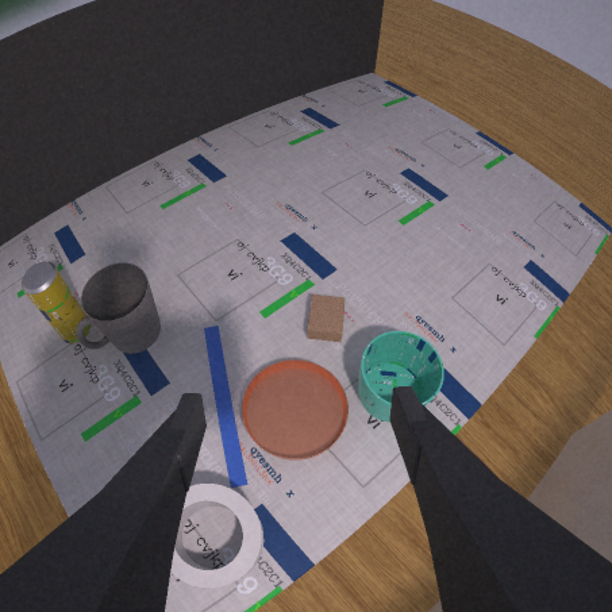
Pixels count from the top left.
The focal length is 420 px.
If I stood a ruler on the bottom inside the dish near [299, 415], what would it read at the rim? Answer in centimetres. 1.5
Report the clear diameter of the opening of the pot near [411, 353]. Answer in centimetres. 9.5
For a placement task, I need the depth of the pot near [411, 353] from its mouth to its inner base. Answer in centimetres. 6.9
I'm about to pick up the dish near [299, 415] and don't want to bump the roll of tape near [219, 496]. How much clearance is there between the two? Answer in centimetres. 6.1
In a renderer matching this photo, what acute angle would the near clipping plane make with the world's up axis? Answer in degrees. 56
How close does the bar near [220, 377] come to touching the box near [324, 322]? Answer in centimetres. 11.6
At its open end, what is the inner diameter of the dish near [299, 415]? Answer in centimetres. 12.8
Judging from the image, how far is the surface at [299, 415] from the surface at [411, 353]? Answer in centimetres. 16.3
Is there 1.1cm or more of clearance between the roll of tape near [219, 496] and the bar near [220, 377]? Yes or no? no
